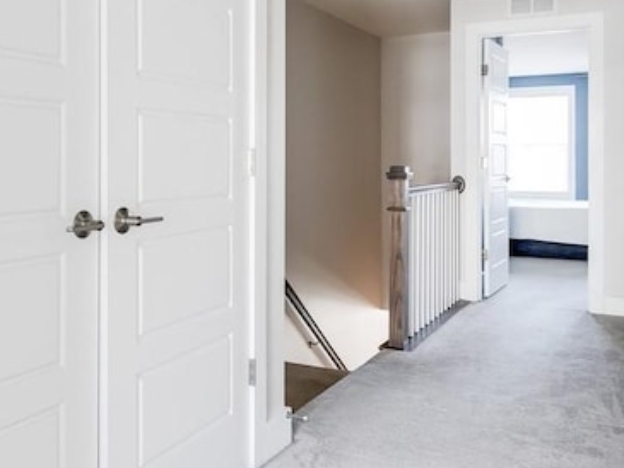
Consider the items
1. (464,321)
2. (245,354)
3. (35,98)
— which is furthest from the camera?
(464,321)

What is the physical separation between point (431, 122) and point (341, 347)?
93.6 inches

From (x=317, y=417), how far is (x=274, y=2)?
5.61 feet

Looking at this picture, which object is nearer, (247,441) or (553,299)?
(247,441)

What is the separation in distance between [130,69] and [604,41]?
4062 mm

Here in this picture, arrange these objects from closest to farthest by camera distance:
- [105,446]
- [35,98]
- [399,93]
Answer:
[35,98]
[105,446]
[399,93]

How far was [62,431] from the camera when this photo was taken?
1.68 meters

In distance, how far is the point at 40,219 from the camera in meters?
1.57

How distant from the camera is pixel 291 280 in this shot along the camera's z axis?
17.5 ft

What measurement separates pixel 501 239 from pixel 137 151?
4548 millimetres

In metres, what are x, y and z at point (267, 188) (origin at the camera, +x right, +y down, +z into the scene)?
(-0.16, -0.17, 2.53)

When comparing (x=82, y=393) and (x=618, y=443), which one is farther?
(x=618, y=443)

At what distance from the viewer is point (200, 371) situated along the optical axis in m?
2.20

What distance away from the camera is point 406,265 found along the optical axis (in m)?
4.11

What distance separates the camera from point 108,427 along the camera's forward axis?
181 centimetres

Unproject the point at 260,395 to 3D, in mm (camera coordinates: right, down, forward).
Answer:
(-186, 569, 2522)

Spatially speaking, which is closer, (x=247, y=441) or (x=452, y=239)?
(x=247, y=441)

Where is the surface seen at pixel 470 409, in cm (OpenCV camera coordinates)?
(68, 75, 317)

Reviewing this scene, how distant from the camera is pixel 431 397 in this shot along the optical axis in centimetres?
332

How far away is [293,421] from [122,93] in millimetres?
1677

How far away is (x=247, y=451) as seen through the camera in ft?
8.14

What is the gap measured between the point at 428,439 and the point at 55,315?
1.70 m

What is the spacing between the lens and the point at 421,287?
14.5 feet
